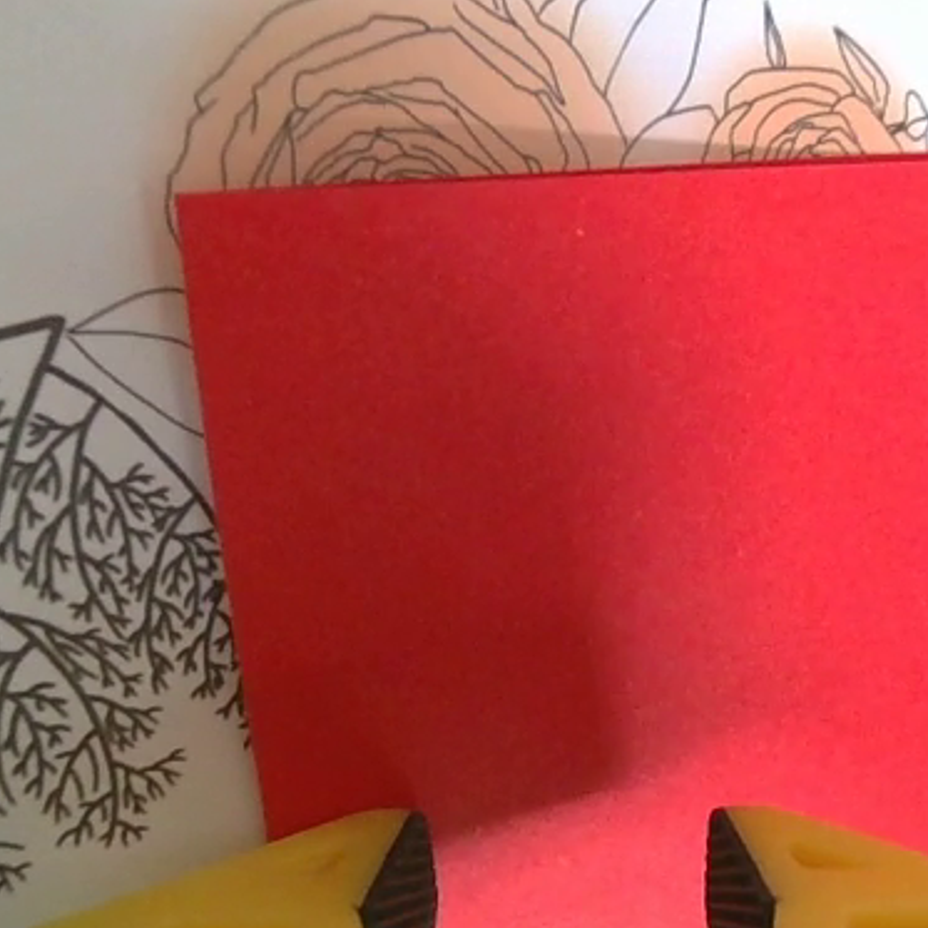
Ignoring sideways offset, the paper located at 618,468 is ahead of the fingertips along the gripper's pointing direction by 1.5cm.
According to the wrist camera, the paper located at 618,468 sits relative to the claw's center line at 3.4cm up.
